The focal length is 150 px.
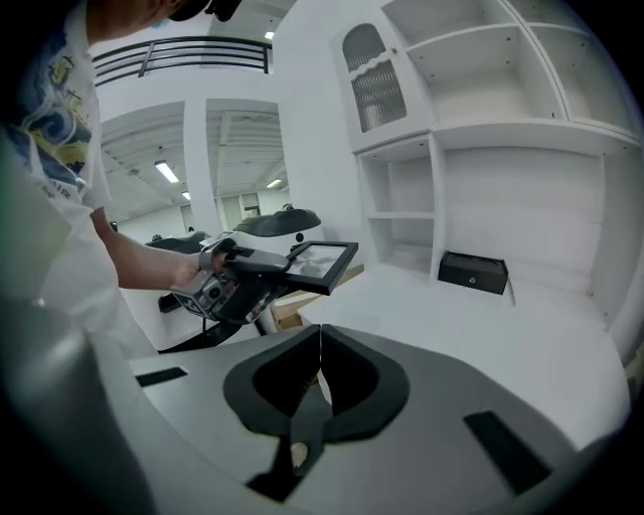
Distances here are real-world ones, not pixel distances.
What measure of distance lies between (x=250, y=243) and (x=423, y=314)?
85.9cm

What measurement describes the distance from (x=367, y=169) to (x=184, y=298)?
669mm

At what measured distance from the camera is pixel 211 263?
200mm

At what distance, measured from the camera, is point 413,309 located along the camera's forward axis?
39.1 centimetres

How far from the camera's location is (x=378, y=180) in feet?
1.996

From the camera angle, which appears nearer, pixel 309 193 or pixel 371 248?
pixel 371 248

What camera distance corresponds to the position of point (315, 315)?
44.0 cm

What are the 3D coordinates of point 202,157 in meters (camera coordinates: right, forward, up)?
(-1.057, 0.984, 0.852)

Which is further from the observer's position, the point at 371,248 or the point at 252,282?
the point at 371,248

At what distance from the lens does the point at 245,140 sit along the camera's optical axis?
2112mm

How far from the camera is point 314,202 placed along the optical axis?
1.273 metres

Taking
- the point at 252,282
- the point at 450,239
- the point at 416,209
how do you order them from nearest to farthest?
the point at 252,282
the point at 450,239
the point at 416,209

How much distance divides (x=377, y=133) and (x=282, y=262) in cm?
52.5

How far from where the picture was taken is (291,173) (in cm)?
142.5

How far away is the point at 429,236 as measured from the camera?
0.629 metres

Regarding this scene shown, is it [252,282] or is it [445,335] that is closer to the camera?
[252,282]

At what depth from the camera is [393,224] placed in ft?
2.465

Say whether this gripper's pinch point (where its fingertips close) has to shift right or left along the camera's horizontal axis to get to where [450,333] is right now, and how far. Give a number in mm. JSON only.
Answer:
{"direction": "right", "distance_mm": 310}

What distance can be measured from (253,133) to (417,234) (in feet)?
9.494

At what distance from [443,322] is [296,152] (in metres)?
1.579

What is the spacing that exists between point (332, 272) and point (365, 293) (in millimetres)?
345

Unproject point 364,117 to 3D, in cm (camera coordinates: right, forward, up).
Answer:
(15.1, 44.1, 51.2)

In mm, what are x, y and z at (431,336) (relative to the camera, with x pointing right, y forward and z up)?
(252, 291, -192)

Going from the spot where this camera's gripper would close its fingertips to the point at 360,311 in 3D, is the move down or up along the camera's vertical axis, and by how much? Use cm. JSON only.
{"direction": "down", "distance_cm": 11.3}

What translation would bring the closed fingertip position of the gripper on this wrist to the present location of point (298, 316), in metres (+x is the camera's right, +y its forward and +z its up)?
(-0.100, 0.497, -0.202)

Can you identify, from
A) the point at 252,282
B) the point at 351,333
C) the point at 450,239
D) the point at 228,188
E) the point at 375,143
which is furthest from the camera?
the point at 228,188

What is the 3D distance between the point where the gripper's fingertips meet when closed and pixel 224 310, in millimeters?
166
